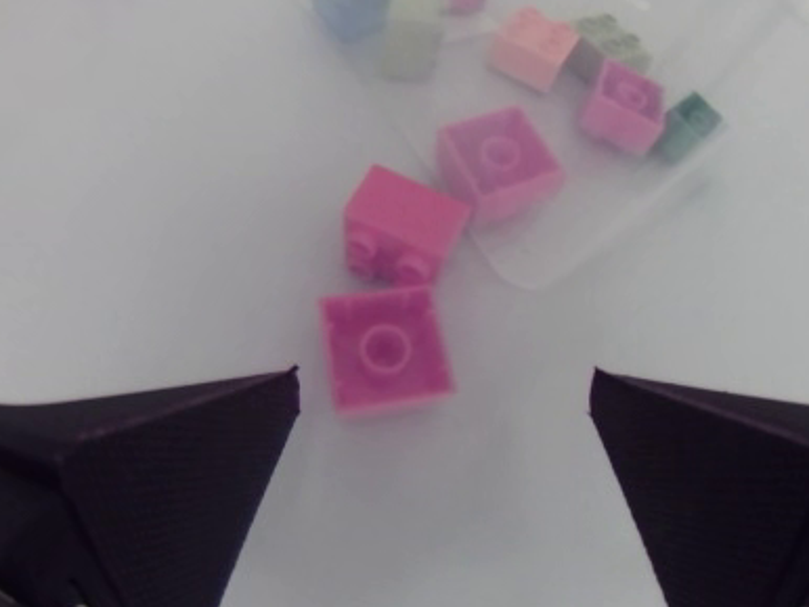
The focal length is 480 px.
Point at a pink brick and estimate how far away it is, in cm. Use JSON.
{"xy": [378, 325], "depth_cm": 12.5}
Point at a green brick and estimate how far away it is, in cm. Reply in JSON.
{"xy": [690, 118], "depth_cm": 18.4}
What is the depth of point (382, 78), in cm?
19.3
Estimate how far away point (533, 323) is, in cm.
15.6
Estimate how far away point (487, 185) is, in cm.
15.1
